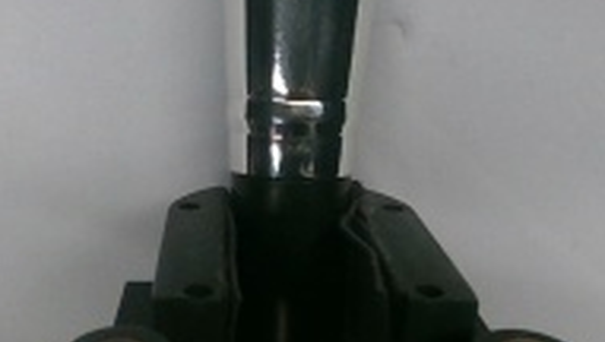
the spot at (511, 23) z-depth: 0.110 meters.
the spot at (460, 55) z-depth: 0.109 meters.
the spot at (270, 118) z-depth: 0.080 meters.
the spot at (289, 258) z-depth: 0.083 meters.
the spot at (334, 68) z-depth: 0.079 meters.
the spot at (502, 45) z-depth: 0.110 meters.
